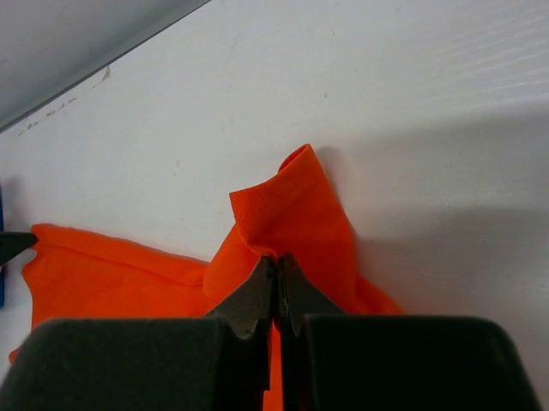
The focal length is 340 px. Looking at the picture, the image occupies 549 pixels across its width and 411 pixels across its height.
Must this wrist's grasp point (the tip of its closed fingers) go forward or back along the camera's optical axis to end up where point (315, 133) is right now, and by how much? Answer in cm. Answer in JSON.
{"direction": "forward", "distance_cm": 4.4}

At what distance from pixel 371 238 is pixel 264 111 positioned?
0.344ft

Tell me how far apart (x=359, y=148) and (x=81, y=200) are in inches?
13.10

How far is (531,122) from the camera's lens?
0.133m

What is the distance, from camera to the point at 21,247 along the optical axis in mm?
432

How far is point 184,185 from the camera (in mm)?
263

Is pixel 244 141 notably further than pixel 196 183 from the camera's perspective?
No

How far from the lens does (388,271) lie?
0.545 feet

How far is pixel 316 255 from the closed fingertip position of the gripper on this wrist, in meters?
0.026

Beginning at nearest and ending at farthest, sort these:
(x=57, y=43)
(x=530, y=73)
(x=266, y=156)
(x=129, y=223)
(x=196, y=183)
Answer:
(x=530, y=73), (x=266, y=156), (x=196, y=183), (x=129, y=223), (x=57, y=43)

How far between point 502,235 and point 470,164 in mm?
32

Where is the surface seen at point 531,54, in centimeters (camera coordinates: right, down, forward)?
(10.1, -6.1, 13.3)

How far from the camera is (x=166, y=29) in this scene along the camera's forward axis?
0.281m

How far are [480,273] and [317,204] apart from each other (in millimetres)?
77

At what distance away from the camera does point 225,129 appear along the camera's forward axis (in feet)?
0.778

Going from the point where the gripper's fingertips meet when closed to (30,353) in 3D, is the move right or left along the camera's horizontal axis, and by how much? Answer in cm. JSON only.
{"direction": "left", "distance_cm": 2.2}

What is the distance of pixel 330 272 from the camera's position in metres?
0.165

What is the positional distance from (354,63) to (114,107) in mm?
257

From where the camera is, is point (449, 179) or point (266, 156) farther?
point (266, 156)

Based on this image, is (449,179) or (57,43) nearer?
(449,179)

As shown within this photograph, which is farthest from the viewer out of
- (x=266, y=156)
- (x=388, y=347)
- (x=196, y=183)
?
(x=196, y=183)

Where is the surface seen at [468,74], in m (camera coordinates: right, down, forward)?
(0.083, -0.059, 0.146)

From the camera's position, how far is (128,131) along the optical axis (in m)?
0.316

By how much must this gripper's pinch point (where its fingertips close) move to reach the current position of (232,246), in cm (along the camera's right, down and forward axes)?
(-2.8, 0.1, 6.9)

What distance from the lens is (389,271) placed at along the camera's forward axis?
0.166 meters

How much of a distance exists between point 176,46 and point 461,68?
218 millimetres

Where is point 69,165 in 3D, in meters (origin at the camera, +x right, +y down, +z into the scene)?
(-0.247, -0.050, 0.396)
